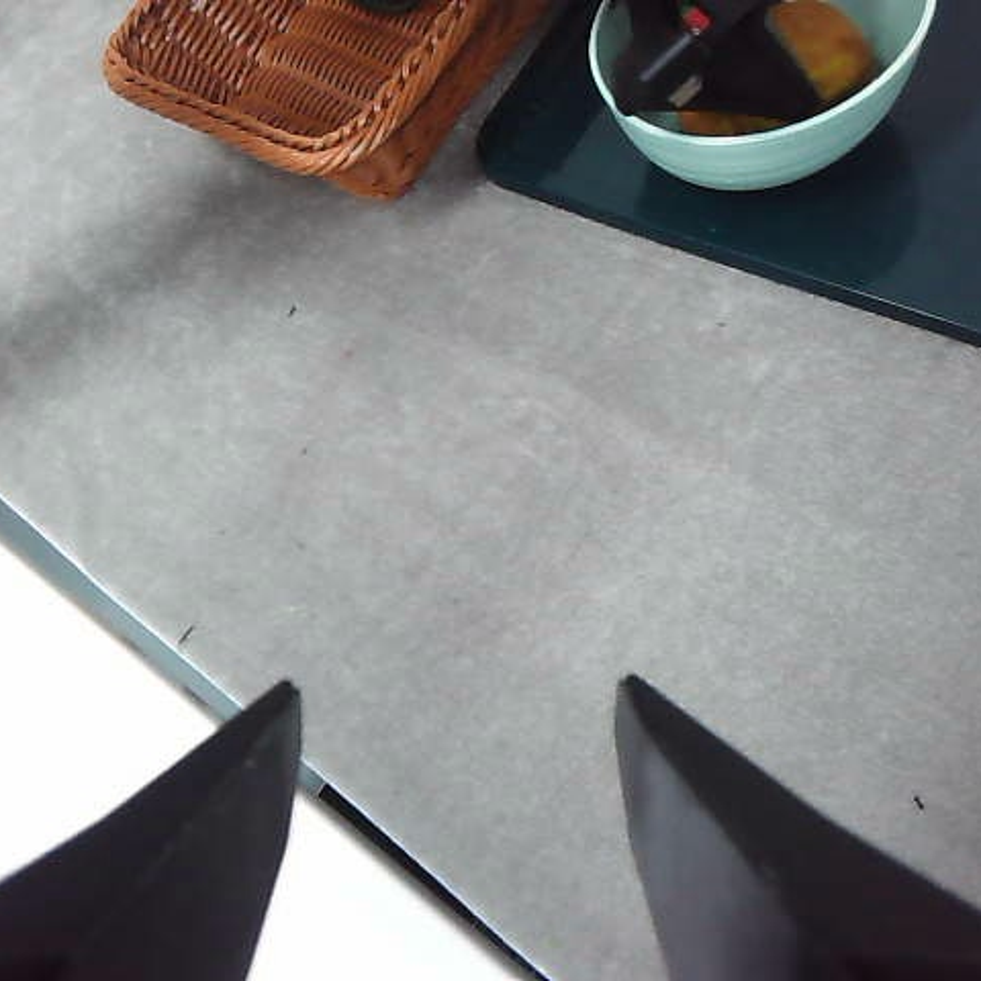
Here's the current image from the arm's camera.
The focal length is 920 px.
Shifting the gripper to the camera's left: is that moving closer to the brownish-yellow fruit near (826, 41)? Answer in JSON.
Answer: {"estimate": "no"}
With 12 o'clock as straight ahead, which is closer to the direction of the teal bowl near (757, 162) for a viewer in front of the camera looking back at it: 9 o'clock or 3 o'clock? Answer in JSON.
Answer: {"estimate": "9 o'clock"}
